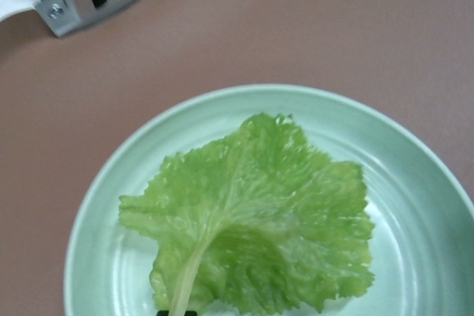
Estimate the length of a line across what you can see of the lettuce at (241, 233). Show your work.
Real size: about 11.6 cm
Edge pixels: (151, 272), (364, 181)
Size in pixels = sqrt((364 - 151)^2 + (272 - 181)^2) = 232 px
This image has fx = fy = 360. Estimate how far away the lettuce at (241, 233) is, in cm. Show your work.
Distance = focal length * real size / size in pixels = 360 * 11.6 / 232 = 18.0 cm
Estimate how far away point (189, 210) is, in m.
0.188
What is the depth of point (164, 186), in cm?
19.6
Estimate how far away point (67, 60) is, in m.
0.259
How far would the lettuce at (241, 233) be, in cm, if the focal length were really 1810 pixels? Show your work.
Distance = focal length * real size / size in pixels = 1810 * 11.6 / 232 = 90.5 cm
